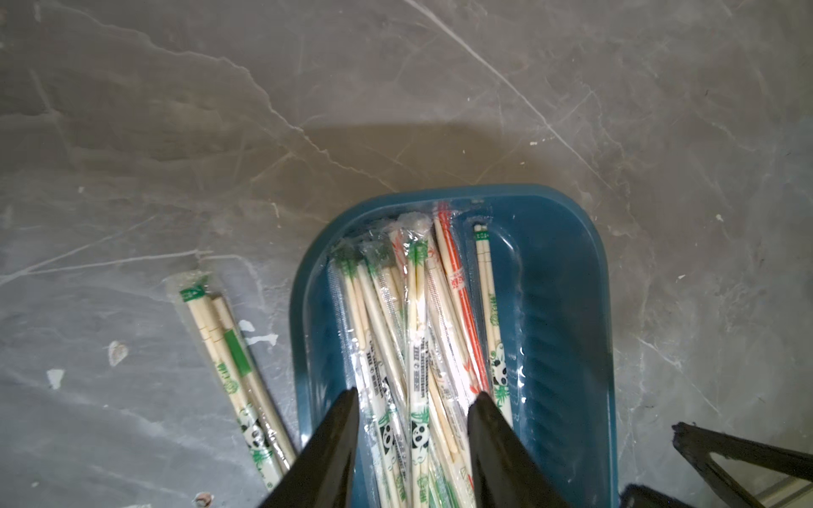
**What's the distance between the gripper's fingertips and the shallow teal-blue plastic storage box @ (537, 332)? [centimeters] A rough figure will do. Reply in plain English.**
Straight-line range from the fingertips to the shallow teal-blue plastic storage box @ (537, 332): 14 cm.

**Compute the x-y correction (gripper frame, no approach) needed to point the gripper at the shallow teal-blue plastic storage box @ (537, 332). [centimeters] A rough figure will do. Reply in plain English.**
The in-plane displacement from the gripper axis to the shallow teal-blue plastic storage box @ (537, 332) amounts to 9 cm right and 5 cm down.

